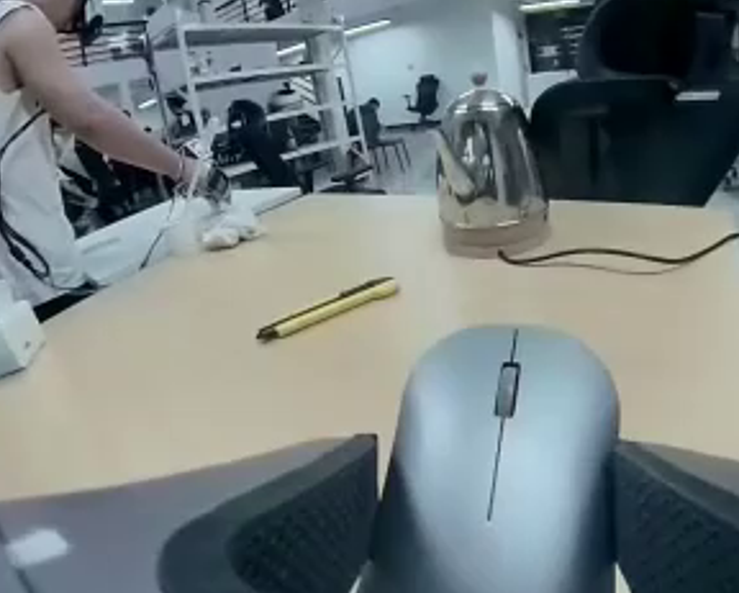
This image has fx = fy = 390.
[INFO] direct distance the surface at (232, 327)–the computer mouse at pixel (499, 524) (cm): 45.3
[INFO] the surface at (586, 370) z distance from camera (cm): 9.1
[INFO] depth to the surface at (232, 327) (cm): 48.9
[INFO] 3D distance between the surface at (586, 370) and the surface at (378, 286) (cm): 37.2
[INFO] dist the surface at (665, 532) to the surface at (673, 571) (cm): 0.8
